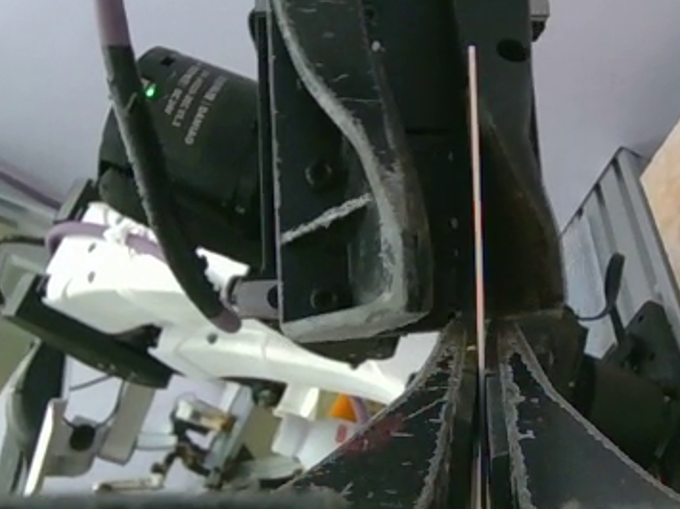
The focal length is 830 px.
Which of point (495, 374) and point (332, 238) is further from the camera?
point (332, 238)

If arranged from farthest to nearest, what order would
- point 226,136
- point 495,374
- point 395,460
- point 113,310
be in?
point 113,310, point 226,136, point 495,374, point 395,460

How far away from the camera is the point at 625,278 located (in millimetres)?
607

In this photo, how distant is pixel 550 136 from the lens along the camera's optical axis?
0.714 m

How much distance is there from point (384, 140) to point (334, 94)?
0.018 meters

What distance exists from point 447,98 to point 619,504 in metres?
0.150

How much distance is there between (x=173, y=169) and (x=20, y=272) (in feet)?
2.030

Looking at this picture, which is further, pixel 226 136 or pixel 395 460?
pixel 226 136

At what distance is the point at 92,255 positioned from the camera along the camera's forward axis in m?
0.489

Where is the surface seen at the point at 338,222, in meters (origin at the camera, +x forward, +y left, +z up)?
(0.195, -0.001, 0.007)

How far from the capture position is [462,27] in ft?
0.635

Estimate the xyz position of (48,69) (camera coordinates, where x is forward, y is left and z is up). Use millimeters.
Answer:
(733, 233, 153)

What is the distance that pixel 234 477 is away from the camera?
9.923ft

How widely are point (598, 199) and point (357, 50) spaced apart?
579 mm

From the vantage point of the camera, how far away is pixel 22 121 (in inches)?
30.23

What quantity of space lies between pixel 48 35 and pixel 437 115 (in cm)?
58.5

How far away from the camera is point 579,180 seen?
0.735 meters

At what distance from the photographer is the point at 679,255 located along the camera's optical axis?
0.543m

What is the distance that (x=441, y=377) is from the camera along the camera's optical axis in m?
0.111

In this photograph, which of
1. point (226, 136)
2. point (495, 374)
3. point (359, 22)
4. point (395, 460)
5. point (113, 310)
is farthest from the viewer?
point (113, 310)

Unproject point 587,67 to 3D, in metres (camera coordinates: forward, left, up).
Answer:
(0.667, -0.207, 0.157)

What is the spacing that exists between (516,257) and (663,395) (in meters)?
0.361

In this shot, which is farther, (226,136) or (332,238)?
(226,136)
